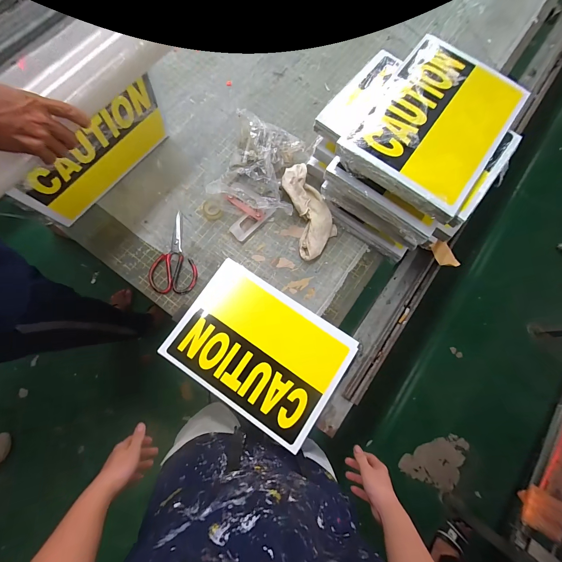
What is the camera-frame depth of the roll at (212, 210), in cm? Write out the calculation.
Opposite edges: (202, 210), (222, 210)
Real span across the line of sight ≈ 5.1 cm
Span in the image = 222 − 202 = 20 px
Focal length ≈ 280 px
Depth = focal length × real span ÷ span in the image = 280 × 5.1 ÷ 20 = 71.4 cm
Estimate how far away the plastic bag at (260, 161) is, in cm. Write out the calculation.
Opposite edges: (279, 127), (247, 205)
Real span across the line of sight ≈ 20.9 cm
Span in the image = √((279 − 247)² + (205 − 127)²) = 84 px
Depth = focal length × real span ÷ span in the image = 280 × 20.9 ÷ 84 = 69.7 cm
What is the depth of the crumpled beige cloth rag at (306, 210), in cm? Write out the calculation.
Opposite edges: (295, 164), (319, 256)
Real span across the line of sight ≈ 23.4 cm
Span in the image = √((319 − 295)² + (256 − 164)²) = 95 px
Depth = focal length × real span ÷ span in the image = 280 × 23.4 ÷ 95 = 69.0 cm
